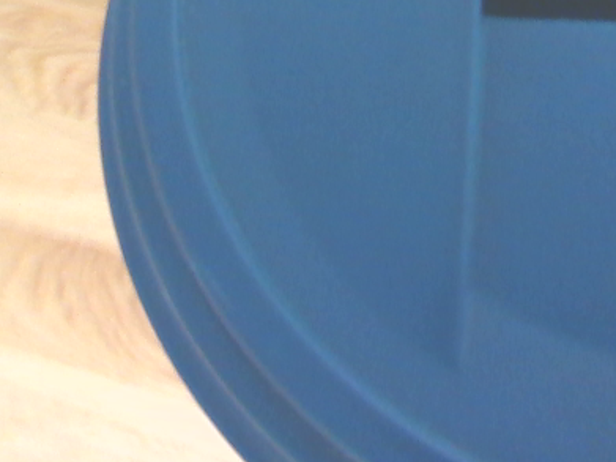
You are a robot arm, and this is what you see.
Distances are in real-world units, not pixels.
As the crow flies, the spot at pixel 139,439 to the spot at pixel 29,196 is 4.3 inches.
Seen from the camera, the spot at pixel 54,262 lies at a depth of 15.9 inches.
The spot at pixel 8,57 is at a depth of 16.4 inches.
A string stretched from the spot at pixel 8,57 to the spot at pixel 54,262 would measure 3.6 inches.
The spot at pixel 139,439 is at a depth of 15.5 inches.
